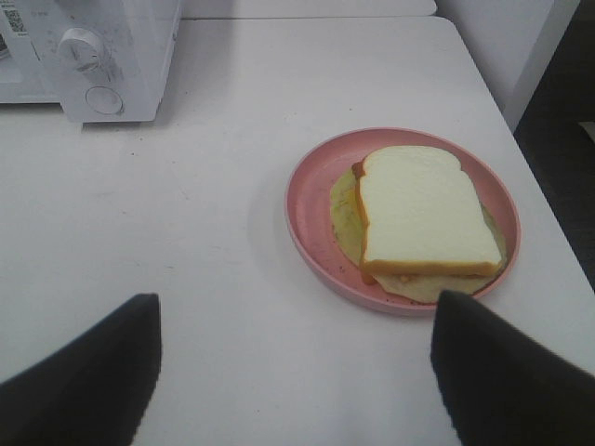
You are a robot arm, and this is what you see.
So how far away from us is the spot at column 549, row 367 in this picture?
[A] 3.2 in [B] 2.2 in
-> [A] 3.2 in
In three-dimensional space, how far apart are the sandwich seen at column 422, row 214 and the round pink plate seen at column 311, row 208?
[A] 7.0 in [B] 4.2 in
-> [B] 4.2 in
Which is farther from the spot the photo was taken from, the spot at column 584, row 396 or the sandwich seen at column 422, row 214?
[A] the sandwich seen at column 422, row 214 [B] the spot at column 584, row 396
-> [A] the sandwich seen at column 422, row 214
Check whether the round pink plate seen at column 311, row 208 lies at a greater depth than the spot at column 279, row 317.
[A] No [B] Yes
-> [B] Yes
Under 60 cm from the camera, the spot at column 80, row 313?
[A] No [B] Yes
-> [B] Yes
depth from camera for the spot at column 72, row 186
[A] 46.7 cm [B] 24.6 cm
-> [A] 46.7 cm
